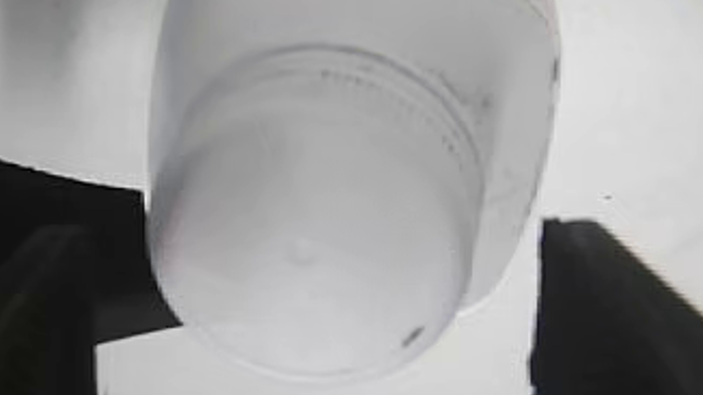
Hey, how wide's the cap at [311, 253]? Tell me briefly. Width-wise, the cap at [311, 253] comes in at 39 millimetres.
